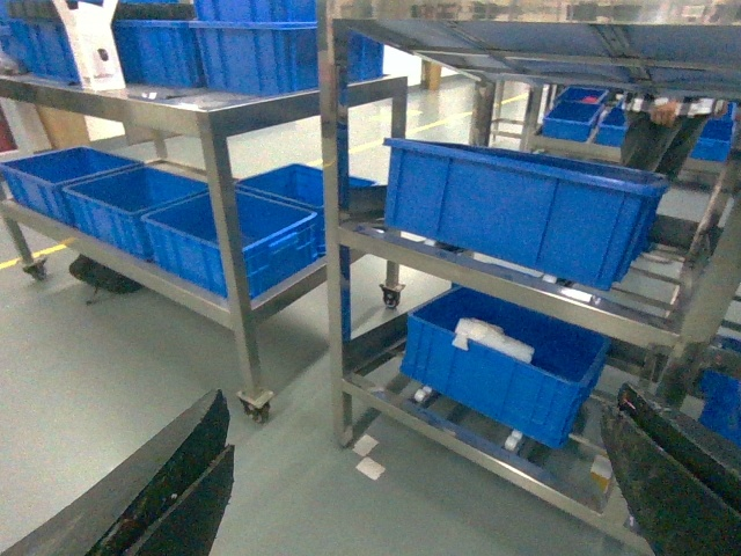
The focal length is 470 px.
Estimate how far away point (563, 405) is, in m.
0.958
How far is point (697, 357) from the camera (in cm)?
65.9
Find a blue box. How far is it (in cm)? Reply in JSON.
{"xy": [536, 399], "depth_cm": 98.9}
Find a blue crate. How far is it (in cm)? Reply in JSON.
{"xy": [567, 219], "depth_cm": 74.7}
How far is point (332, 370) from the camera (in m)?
1.165
